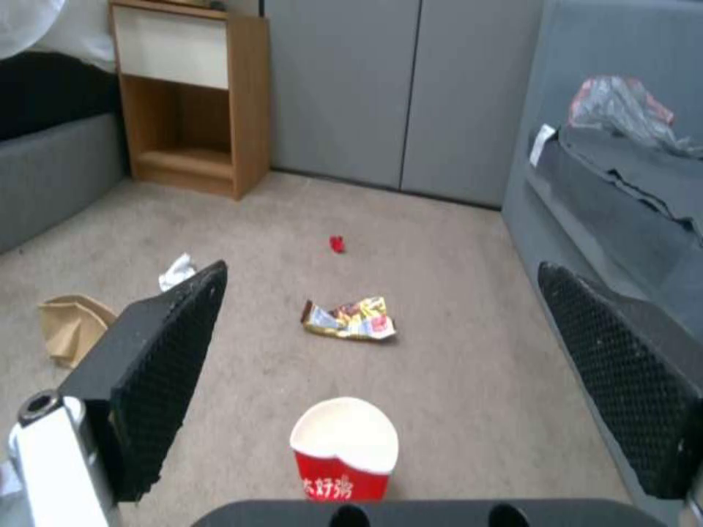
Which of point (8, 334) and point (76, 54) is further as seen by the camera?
point (76, 54)

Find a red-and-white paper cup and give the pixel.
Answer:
(345, 450)

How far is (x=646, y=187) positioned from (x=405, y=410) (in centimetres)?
52.1

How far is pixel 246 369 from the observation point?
628 millimetres

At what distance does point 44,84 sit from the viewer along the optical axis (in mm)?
901

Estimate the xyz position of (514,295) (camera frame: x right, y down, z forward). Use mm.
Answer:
(423, 62, 931)

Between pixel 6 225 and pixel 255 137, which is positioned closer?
pixel 6 225

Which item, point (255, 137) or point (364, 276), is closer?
point (364, 276)

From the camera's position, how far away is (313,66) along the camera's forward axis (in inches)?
52.98

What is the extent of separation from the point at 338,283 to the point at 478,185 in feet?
2.633

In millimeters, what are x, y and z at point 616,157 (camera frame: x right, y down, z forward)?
(589, -178, 787)

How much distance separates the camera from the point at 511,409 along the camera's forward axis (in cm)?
61.8

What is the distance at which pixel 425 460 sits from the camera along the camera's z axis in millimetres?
521

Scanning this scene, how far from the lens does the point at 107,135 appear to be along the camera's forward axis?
111.8 centimetres

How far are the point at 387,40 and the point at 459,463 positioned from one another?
3.682ft

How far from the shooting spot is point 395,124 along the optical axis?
1.379m

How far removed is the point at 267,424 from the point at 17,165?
2.674ft

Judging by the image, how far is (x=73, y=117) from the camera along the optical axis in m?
0.996
